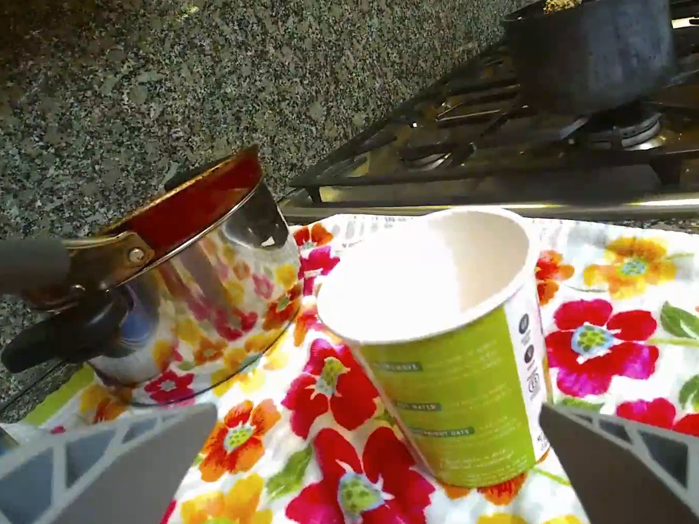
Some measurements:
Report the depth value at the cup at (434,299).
I'd estimate 227 mm.
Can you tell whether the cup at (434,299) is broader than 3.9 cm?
yes
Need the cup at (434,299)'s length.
It comes to about 114 mm.
